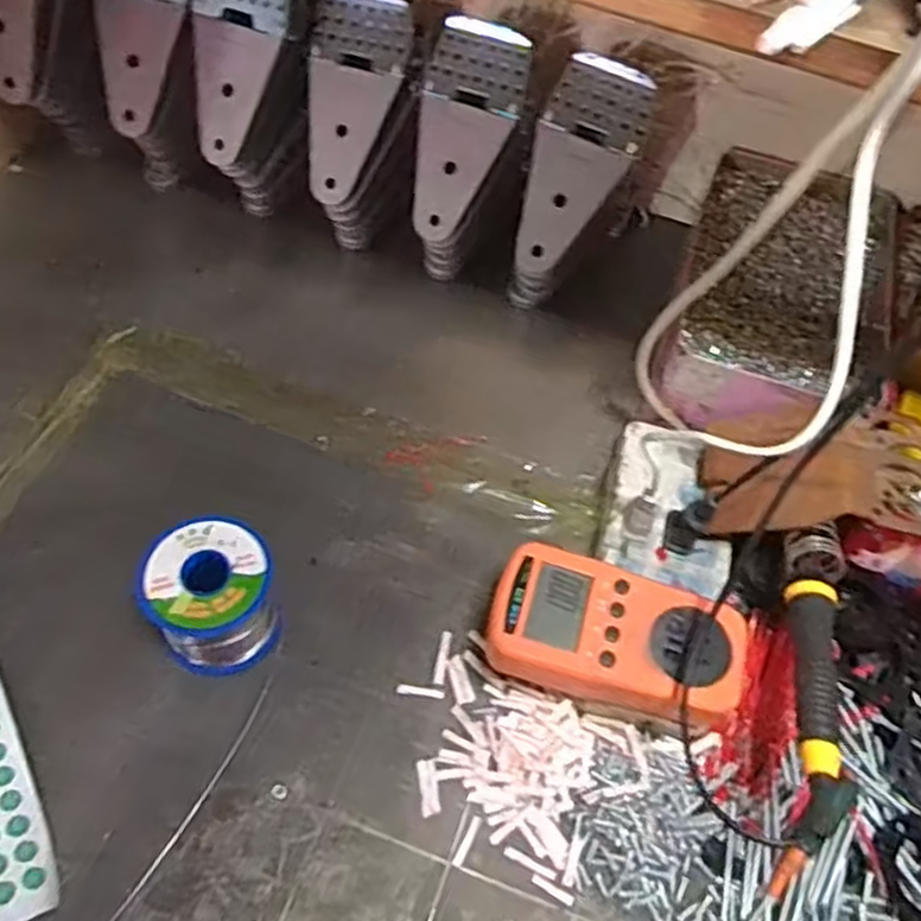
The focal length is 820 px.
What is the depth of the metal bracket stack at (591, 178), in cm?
57.0
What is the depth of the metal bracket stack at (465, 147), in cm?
57.4
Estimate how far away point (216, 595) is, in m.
0.41
